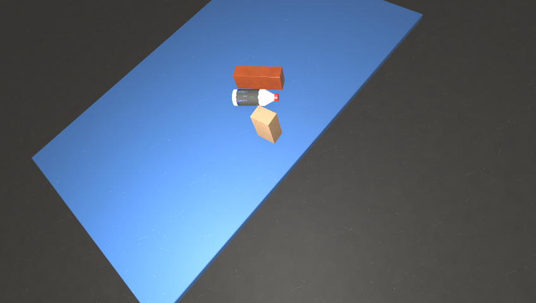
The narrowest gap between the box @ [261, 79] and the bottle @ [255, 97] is 3.0 cm.
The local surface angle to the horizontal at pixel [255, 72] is 0°.
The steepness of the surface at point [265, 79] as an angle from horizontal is 88°.
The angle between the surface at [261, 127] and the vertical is 0°.
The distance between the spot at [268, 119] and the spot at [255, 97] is 18.0 cm.
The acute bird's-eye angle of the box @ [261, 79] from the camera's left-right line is 11°.
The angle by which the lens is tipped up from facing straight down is 28°.
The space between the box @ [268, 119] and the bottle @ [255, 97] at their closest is 7.2 cm.
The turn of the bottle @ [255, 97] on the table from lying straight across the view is 8°.
